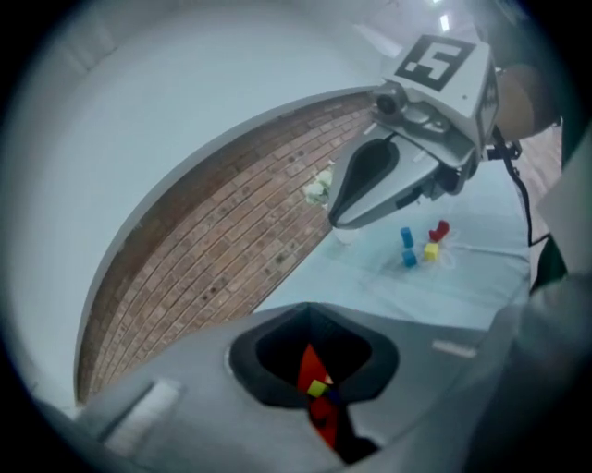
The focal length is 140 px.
Find out if the loose toy blocks near x=431, y=250 is farther than 10 centimetres from the camera
Write 1 for yes and 0 for no.
1
Depth-wise, the point at x=260, y=128 or the point at x=378, y=260: which comes first? Reply in plain English.
In the comparison between the point at x=260, y=128 and the point at x=378, y=260, the closer to the camera is the point at x=378, y=260.
Is the camera more than 50 centimetres away from the point at x=292, y=186? Write 1 for yes and 0 for no.
1
How far off is the point at x=321, y=236 from the loose toy blocks near x=431, y=250? I need it in cm. Reply in plain English.
As the crow flies, the loose toy blocks near x=431, y=250 to the point at x=321, y=236 is 56.2 centimetres.
I need to know if the point at x=191, y=212 is closer than 80 centimetres to the camera. Write 1 for yes and 0 for no.
1
Find the distance between the point at x=321, y=236 and the camera. I need it in cm. Reply in plain English.
The depth of the point at x=321, y=236 is 79.8 centimetres.
How far from the camera would you say the point at x=255, y=173 is? I need it in cm. Reply in plain English.
Along the camera's viewing axis, the point at x=255, y=173 is 62.9 centimetres out.
